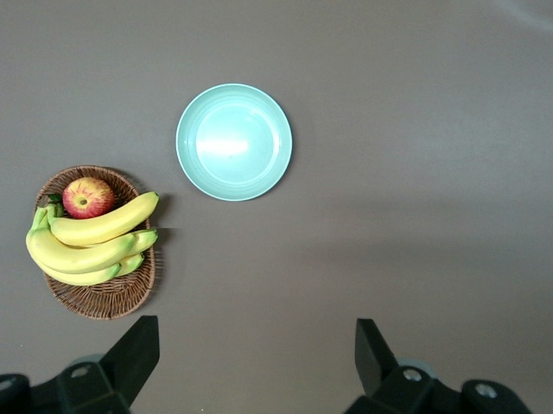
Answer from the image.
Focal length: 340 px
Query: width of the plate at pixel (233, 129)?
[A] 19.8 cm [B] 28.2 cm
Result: A
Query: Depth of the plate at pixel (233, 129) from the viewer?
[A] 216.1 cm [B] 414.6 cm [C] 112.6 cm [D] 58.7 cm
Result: D
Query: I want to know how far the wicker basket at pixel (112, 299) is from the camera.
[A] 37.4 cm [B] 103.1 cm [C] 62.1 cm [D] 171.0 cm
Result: C
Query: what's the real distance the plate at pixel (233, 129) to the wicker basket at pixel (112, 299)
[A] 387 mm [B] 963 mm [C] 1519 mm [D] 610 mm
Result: A
